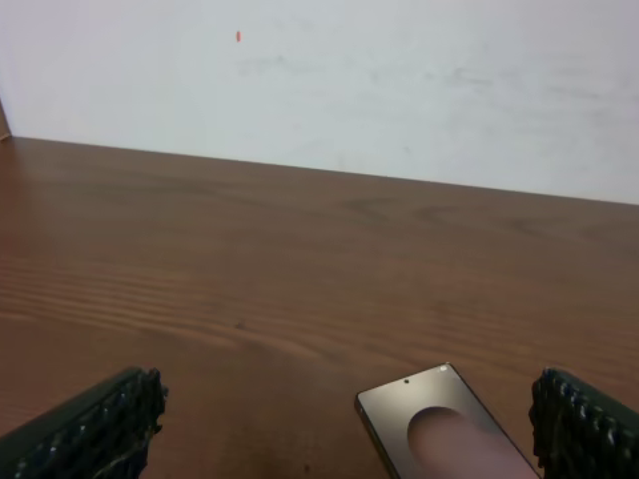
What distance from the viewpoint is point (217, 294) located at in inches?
14.83

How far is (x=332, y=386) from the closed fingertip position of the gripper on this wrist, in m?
0.213

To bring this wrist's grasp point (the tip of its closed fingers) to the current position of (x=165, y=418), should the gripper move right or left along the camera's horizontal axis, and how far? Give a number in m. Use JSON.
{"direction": "left", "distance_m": 0.100}

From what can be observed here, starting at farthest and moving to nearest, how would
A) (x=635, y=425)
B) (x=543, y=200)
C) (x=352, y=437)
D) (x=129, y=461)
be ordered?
(x=543, y=200)
(x=352, y=437)
(x=129, y=461)
(x=635, y=425)

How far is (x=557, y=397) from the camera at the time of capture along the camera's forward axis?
0.084 meters

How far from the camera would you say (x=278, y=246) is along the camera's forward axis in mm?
444

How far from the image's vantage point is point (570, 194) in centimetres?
58.6

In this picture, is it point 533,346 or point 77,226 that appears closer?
point 533,346

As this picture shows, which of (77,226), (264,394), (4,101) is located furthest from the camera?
(4,101)

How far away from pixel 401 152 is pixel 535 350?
0.337 m

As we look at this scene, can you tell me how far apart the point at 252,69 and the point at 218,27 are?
62 mm

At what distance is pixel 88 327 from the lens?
337mm

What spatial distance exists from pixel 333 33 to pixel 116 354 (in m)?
0.425

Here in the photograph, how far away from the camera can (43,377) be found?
0.297 m

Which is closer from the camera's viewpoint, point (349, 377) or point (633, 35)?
point (349, 377)

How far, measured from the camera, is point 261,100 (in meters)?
0.581

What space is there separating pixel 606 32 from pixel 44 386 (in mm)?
643

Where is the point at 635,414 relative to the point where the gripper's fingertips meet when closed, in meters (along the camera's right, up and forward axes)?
(0.048, 0.004, -0.026)

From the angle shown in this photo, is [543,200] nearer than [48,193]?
No

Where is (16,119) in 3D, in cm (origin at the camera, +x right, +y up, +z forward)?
(-43.7, 17.4, 65.1)

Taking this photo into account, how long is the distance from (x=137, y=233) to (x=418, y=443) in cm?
34.2

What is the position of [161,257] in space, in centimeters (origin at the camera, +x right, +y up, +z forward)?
(-14.8, -1.7, 42.0)

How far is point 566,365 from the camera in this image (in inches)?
12.59

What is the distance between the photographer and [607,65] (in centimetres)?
49.7

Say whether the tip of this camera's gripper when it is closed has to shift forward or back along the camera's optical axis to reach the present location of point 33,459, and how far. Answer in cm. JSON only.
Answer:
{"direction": "back", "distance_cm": 3.3}

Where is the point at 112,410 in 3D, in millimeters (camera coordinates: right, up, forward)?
(-38, -31, 81)

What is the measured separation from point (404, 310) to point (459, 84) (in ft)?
1.055
